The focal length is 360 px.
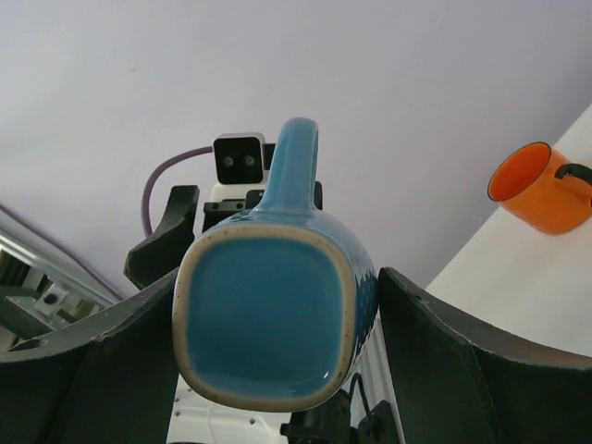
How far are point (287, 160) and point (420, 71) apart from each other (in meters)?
0.55

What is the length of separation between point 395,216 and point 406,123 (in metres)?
0.17

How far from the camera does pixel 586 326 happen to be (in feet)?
1.14

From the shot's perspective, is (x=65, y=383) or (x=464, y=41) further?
(x=464, y=41)

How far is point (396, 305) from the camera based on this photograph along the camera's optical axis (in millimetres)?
120

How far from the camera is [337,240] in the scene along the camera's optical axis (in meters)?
0.10

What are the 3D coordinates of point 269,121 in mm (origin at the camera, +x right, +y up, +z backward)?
(-46, 180, -632)

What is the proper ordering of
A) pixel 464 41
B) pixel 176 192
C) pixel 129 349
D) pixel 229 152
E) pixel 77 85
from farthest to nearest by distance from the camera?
pixel 77 85, pixel 464 41, pixel 229 152, pixel 176 192, pixel 129 349

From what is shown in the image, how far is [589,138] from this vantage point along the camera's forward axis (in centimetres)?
49.1

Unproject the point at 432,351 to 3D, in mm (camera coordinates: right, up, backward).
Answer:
(34, -32, -90)

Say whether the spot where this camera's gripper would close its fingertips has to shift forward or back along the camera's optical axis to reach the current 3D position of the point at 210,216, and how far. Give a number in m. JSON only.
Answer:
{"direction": "forward", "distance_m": 0.144}

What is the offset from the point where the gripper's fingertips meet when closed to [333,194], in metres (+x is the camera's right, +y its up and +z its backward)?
(0.073, 0.076, -0.517)

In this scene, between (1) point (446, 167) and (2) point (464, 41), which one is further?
(1) point (446, 167)

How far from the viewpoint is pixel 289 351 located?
94 millimetres

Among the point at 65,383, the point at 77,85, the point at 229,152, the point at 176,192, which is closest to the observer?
the point at 65,383

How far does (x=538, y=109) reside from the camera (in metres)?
0.59

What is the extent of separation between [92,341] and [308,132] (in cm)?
10.2

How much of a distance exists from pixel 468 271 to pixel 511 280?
95 mm

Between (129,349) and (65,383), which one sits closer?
(65,383)

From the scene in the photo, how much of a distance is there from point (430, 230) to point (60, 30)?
2.412ft

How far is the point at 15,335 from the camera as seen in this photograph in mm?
641

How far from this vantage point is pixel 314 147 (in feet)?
0.45

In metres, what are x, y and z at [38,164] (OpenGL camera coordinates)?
(-0.495, 0.117, -0.689)

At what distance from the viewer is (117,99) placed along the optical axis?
0.64 m

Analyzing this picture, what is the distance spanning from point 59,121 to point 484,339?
2.560 ft

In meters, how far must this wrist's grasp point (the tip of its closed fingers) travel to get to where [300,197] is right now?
0.04

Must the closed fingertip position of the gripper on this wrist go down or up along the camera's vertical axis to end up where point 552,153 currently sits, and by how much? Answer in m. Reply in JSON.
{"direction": "up", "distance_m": 0.102}
